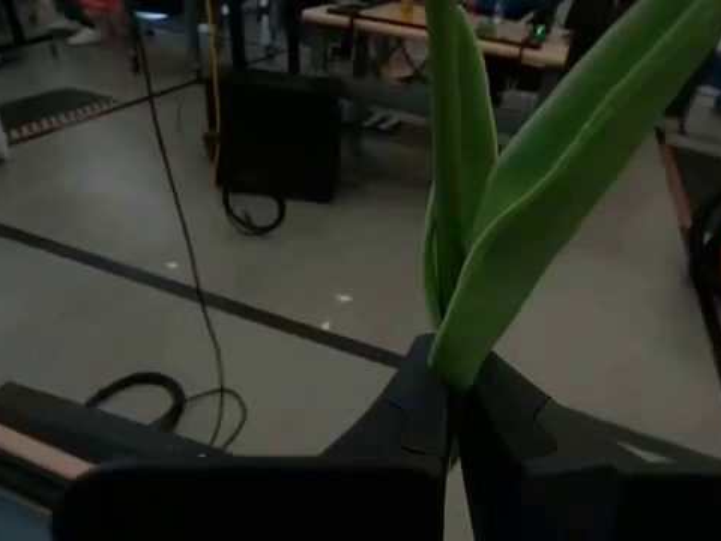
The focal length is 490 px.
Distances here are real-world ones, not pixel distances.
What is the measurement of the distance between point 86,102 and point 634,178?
12.129 feet

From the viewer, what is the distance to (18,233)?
86.63 inches

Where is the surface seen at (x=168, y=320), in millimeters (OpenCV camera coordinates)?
(-678, 181, 1814)

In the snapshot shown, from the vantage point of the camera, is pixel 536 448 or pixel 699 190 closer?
pixel 536 448

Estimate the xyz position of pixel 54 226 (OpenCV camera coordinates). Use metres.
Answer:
(-1.331, -0.193, 2.264)

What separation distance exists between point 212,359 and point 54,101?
2.68 meters

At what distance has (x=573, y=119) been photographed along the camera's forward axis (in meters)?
0.08

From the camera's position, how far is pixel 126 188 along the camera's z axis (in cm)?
258.2

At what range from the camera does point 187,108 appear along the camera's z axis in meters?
3.49

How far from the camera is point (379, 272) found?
212.5 centimetres

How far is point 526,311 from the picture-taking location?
1969mm

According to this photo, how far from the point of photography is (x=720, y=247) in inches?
82.92

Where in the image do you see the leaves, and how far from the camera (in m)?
(461, 325), 0.085 m

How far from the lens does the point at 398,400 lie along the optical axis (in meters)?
0.07

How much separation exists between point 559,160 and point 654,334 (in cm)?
217.0

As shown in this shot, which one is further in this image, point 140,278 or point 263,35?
point 263,35

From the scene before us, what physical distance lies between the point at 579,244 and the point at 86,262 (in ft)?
7.37

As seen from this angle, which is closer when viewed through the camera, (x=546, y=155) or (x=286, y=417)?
(x=546, y=155)
